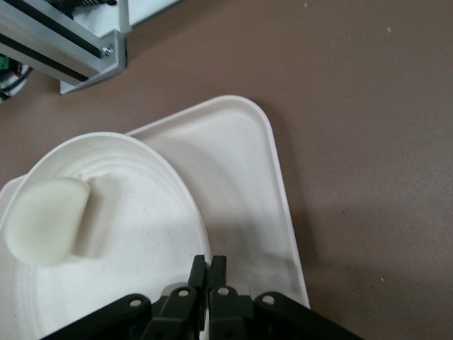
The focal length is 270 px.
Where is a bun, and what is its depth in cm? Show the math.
Pixel: (47, 221)
Endpoints: (30, 264), (58, 177)
Apparent size = sqrt((58 - 30)^2 + (264 - 177)^2) = 91 px
Physical size: about 6.4 cm
Depth = focal length * physical size / apparent size = 270 * 6.4 / 91 = 19.0 cm
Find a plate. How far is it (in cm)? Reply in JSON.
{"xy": [134, 234], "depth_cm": 20.0}
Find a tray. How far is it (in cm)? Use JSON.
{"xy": [245, 166], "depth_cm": 17.9}
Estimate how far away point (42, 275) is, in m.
0.22
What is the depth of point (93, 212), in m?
0.22
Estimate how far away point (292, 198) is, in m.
0.17
